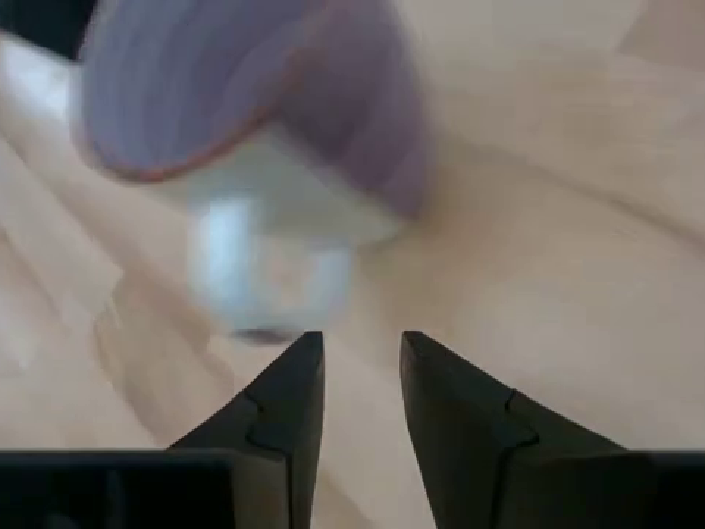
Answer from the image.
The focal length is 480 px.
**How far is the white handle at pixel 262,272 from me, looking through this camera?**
8.4 inches

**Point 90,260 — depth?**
10.8 inches

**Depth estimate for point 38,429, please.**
10.1 inches

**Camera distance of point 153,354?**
9.1 inches

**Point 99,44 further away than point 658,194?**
No

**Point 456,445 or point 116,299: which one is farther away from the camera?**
Point 116,299

